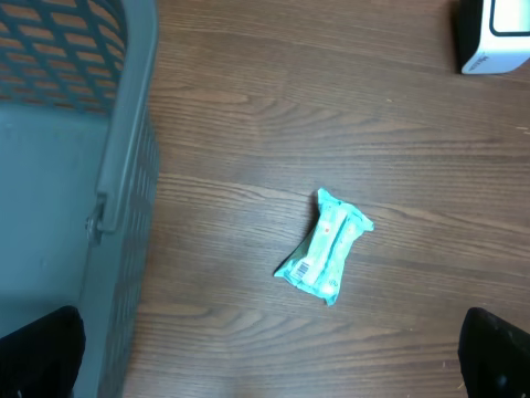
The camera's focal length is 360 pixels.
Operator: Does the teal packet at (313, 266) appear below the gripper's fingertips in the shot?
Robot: No.
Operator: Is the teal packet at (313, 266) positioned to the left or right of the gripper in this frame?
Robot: Right.
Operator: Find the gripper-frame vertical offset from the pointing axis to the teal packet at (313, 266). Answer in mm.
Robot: Down: 196 mm.
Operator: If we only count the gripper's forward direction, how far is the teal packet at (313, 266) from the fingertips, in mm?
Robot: 290 mm.
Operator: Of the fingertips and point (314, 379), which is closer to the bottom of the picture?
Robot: Point (314, 379).
